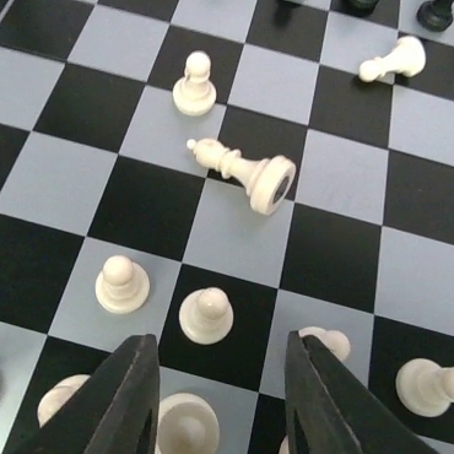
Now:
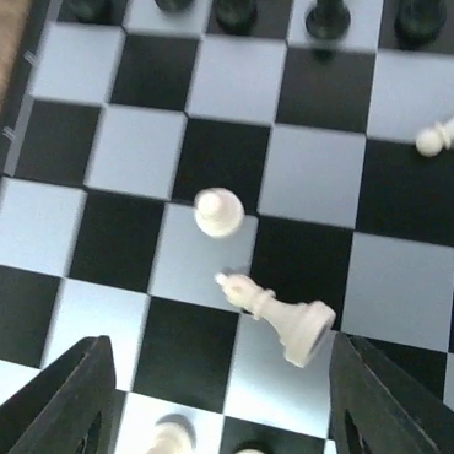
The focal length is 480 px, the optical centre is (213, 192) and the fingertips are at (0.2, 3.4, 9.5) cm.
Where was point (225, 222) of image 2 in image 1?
[199, 99]
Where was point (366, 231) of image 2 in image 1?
[317, 127]
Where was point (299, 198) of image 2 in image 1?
[263, 97]
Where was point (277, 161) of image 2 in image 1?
[247, 69]
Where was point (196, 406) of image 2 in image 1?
[155, 253]
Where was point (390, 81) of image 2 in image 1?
[339, 31]
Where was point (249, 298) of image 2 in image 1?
[219, 155]
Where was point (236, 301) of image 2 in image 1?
[205, 159]
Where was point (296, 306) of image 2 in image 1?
[260, 161]
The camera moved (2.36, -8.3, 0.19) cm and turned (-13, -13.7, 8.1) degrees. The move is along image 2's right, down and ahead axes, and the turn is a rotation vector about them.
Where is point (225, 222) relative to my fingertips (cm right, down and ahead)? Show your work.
In image 1: (199, 99)
Lens distortion: small
Corrected for the turn = (199, 99) rotated by (13, 13.7, -8.1) degrees = (296, -30)
Shift in y = -30 - 222 = -252 px
Pixels from centre = -30 - 192 = -222 px
Depth = (focal length * move down - pixels from centre * move ahead) / shift = (480 * (-8.3) - (-222) * 0.19) / (-252) = (-3984 - (-42.18)) / (-252) = -3941.82 / (-252) = 15.6 cm
Right of the camera = (x - centre x) * depth / focal length = (225 - 213) * 15.6 / 480 = 0.4 cm
Down from the camera = (y - centre y) * depth / focal length = (222 - 192) * 15.6 / 480 = 1.0 cm
From the fingertips = (right, down, depth) - fingertips = (0.4, 1.0, 15.6) - (0.2, 3.4, 9.5) = (0.2, -2.4, 6.1) cm
Would closing now pinch that exact spot? no
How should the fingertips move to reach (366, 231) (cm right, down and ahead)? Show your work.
In image 1: (317, 127)
Lens distortion: small
Corrected for the turn = (317, 127) rotated by (13, 13.7, -8.1) degrees = (437, -27)
Shift in y = -27 - 231 = -258 px
Pixels from centre = -27 - 192 = -219 px
Depth = (focal length * move down - pixels from centre * move ahead) / shift = (480 * (-8.3) - (-219) * 0.19) / (-258) = (-3984 - (-41.61)) / (-258) = -3942.39 / (-258) = 15.3 cm
Right of the camera = (x - centre x) * depth / focal length = (366 - 213) * 15.3 / 480 = 4.9 cm
Down from the camera = (y - centre y) * depth / focal length = (231 - 192) * 15.3 / 480 = 1.2 cm
From the fingertips = (right, down, depth) - fingertips = (4.9, 1.2, 15.3) - (0.2, 3.4, 9.5) = (4.7, -2.2, 5.8) cm
Would closing now pinch that exact spot? no
